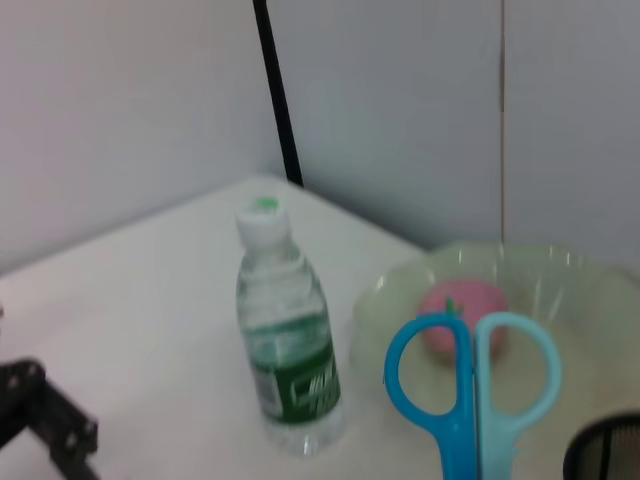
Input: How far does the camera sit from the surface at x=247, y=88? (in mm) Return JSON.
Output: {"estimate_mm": 829}
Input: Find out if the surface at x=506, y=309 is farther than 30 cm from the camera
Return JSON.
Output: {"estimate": true}
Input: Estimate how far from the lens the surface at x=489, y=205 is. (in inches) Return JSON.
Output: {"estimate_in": 22.2}
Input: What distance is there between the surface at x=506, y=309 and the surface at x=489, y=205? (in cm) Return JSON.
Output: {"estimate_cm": 12.9}
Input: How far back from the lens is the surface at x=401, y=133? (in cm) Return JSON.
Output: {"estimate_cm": 63.7}
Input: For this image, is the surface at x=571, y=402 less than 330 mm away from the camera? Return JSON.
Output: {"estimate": false}
